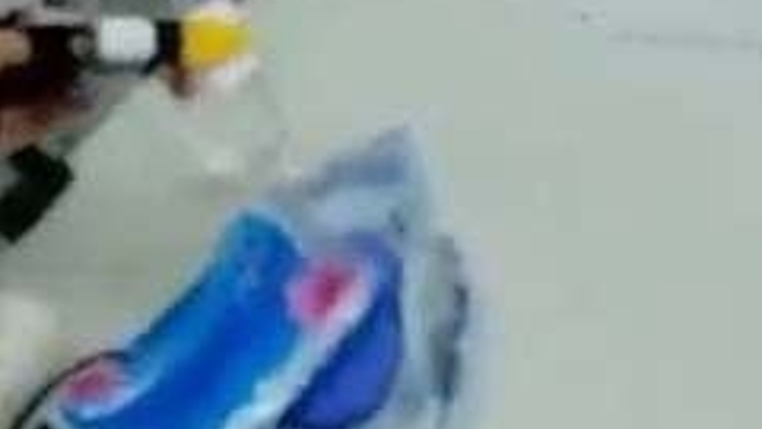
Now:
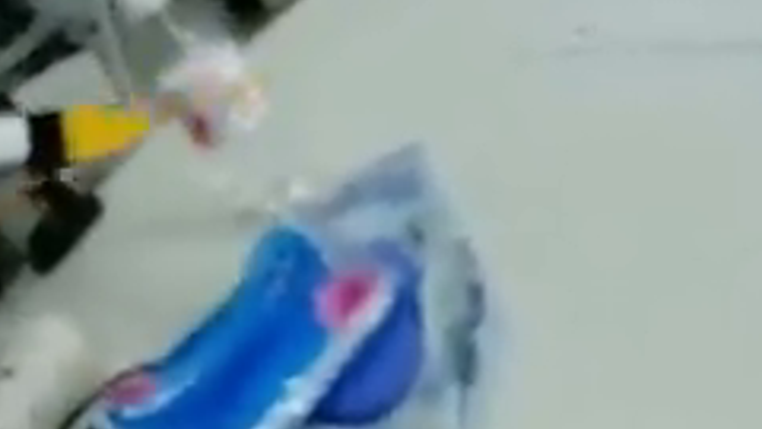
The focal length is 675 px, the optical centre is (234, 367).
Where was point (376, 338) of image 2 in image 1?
[352, 340]
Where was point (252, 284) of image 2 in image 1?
[221, 273]
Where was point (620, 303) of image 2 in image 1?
[615, 316]
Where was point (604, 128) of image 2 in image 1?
[604, 121]
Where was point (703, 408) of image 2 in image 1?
out of view
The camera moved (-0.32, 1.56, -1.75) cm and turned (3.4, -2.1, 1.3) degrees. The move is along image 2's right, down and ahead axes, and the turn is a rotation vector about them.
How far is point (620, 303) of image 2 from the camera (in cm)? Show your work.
Same point in image 1: (615, 316)
Lens distortion: too large to triangulate
Depth by eye: about 23.2 cm
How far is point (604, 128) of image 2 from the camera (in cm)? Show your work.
Same point in image 1: (604, 121)
Lens distortion: too large to triangulate
Depth by eye: about 30.0 cm
